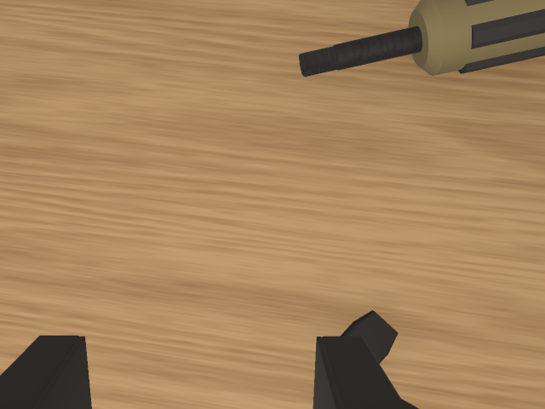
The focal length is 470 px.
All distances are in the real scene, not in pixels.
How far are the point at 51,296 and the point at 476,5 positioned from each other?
143 mm

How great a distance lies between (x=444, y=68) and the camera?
0.422 ft

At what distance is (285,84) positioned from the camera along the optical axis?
0.143 meters

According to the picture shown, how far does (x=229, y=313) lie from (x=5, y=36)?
0.116m

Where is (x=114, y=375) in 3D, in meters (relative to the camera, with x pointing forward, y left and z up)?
(0.133, 0.046, -0.050)

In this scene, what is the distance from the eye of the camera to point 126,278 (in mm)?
137

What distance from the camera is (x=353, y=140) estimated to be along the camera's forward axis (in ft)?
0.460

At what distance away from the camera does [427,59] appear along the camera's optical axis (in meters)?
0.128

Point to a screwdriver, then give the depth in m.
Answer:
(473, 35), 0.121 m

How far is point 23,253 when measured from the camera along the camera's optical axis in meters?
0.139

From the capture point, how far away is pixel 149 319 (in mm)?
135

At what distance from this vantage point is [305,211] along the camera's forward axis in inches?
5.43

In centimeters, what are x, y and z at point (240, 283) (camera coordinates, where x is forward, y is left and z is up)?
(13.6, 0.9, -2.3)

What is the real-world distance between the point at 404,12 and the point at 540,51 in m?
0.039

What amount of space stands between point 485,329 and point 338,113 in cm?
7.4
